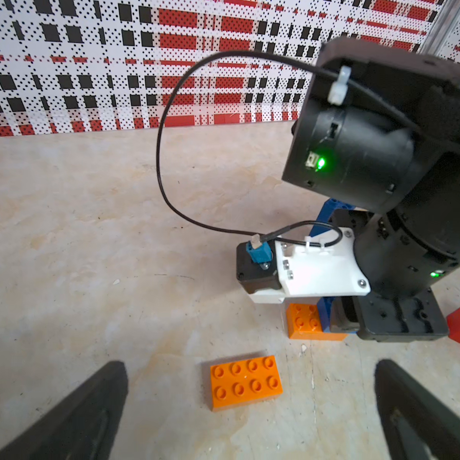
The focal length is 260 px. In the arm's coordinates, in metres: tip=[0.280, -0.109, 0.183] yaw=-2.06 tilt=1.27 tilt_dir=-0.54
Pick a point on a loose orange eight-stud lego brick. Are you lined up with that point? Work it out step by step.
Loose orange eight-stud lego brick: at (245, 382)
Where the gripper would land if lowered vertically: (213, 448)
Offset right in the picture: about 0.023 m
Offset up in the picture: about 0.042 m
Picture right, in the arm's axes = (cos(yaw), sin(yaw)) = (cos(-2.06), sin(-2.06)) = (-0.470, -0.883)
Picture up, in the arm's axes = (-sin(yaw), cos(yaw)) = (0.883, -0.470)
Move = offset right * picture right + offset up * picture up = 0.023 * (-0.470, -0.883) + 0.042 * (0.883, -0.470) = (0.026, -0.040) m
Target = tip + move = (0.280, -0.109) + (0.026, -0.040) = (0.306, -0.149) m
Length of the move = sqrt(0.026^2 + (-0.040)^2) = 0.048 m
Lined up (within 0.02 m)? 0.048 >= 0.02, so no
